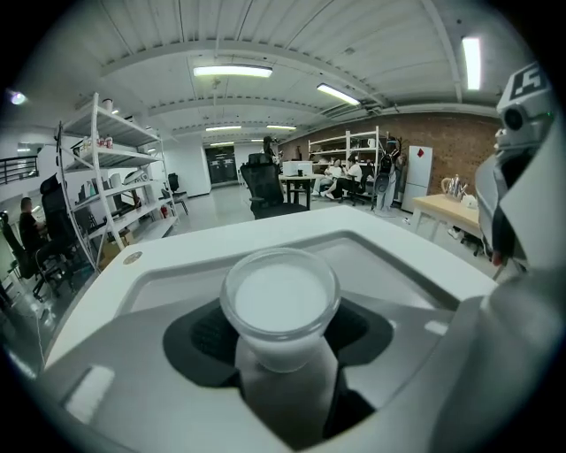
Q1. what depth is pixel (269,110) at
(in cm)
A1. Close to 296 centimetres.

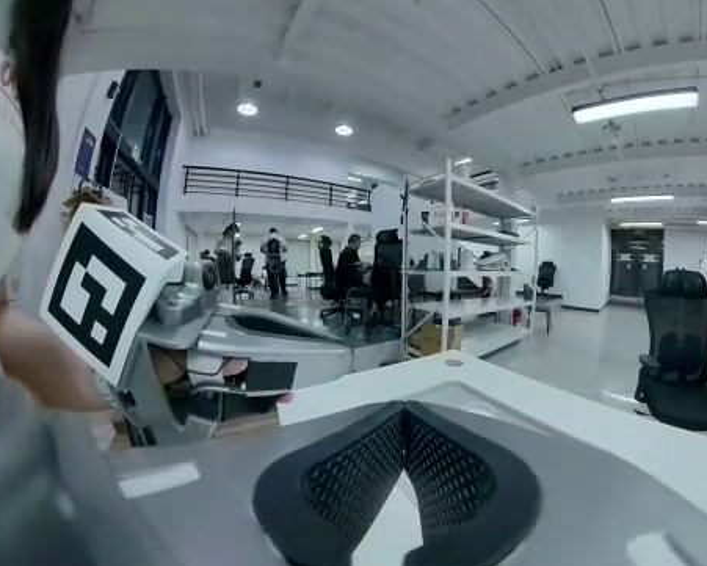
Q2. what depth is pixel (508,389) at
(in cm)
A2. Close to 38 centimetres.

